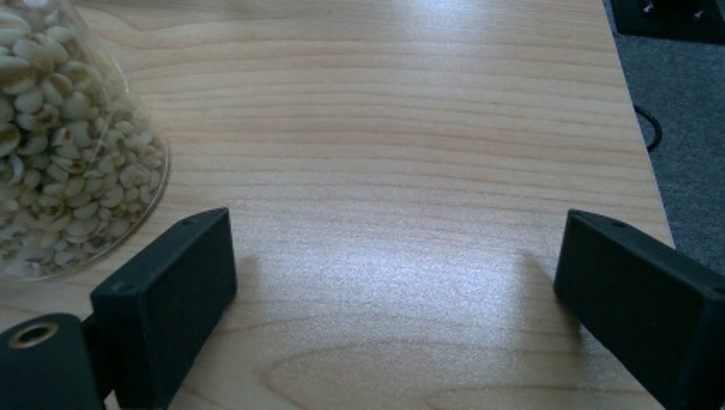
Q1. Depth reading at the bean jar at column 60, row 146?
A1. 80 millimetres

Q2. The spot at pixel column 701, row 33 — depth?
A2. 1043 millimetres

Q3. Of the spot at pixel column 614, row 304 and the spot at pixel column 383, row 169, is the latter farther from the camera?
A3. yes

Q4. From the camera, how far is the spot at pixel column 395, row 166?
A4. 118 millimetres

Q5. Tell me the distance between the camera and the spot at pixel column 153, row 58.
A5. 142 millimetres

